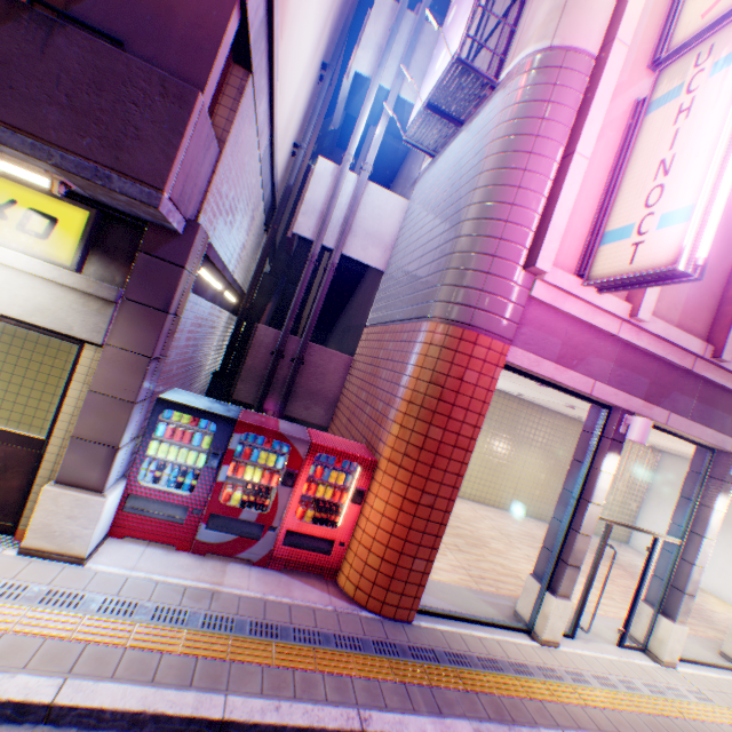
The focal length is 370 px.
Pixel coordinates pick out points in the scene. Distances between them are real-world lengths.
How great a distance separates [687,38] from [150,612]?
1015 centimetres

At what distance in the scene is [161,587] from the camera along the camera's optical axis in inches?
179

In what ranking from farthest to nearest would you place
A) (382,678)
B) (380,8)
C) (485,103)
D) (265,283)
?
(265,283), (380,8), (485,103), (382,678)

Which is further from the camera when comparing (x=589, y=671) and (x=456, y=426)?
(x=589, y=671)

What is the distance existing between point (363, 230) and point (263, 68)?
5.05 m

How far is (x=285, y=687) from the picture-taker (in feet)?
12.5

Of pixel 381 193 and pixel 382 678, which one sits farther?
pixel 381 193

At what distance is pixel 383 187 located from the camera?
46.9 feet

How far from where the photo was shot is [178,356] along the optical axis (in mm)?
6258

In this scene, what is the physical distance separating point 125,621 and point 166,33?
601cm

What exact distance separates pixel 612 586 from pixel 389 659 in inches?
355

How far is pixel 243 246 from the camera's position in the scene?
8.60 meters

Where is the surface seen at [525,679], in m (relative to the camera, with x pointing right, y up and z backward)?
(2.26, -4.45, -5.19)

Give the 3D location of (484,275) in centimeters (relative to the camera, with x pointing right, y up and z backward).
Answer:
(179, 138, -554)

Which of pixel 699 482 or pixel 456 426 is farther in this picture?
pixel 699 482

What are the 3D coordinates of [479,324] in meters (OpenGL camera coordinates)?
(1.71, 0.63, -5.50)

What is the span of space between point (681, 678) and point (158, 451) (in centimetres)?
998

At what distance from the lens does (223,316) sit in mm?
9406

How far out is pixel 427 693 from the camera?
436 cm

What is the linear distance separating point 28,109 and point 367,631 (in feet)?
22.7

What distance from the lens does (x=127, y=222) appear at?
4473 millimetres

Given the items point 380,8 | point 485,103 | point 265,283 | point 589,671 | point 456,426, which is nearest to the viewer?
point 456,426

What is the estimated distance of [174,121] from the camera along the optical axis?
356 cm
